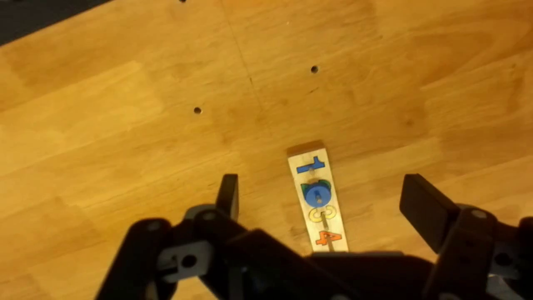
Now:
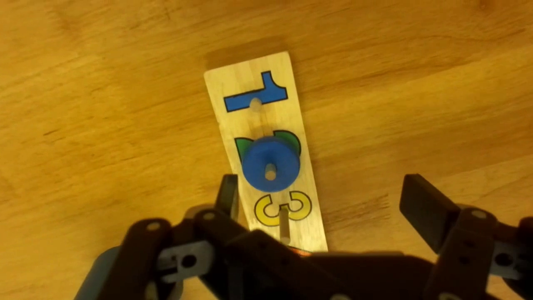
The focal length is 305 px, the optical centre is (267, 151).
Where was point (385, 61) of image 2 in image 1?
[368, 147]
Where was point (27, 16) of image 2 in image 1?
[208, 137]
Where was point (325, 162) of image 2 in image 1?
[341, 190]
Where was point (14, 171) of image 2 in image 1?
[191, 202]
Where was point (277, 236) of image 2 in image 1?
[319, 227]
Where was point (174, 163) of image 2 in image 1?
[269, 195]
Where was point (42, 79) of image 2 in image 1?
[211, 162]
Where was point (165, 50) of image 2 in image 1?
[269, 147]
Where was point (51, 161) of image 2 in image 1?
[209, 197]
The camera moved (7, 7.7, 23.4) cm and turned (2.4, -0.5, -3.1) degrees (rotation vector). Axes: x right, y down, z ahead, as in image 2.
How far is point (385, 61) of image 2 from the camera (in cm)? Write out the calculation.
Same point in image 1: (368, 147)
Lens distortion: small
Without the rotation = (368, 147) rotated by (-2.4, 0.5, 3.1) degrees = (371, 165)
Shift in y = 165 − 61 = 104 px
Pixels from centre = 165 − 151 = 14 px
Depth = (focal length × move down − pixels from centre × move ahead) / shift = (305 × 7.7 − 14 × 23.4) / 104 = (2348.5 − 327.6) / 104 = 2020.9 / 104 = 19.4 cm
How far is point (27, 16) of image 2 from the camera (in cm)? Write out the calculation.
Same point in image 1: (208, 137)
Lens distortion: small
Without the rotation = (208, 137) rotated by (-2.4, 0.5, 3.1) degrees = (211, 147)
Shift in x = 211 − 27 = 184 px
Pixels from centre = 211 − 267 = -56 px
Depth = (focal length × move right − pixels from centre × move ahead) / shift = (305 × 7 − (-56) × 23.4) / 184 = (2135 − (-1310.4)) / 184 = 3445.4 / 184 = 18.7 cm
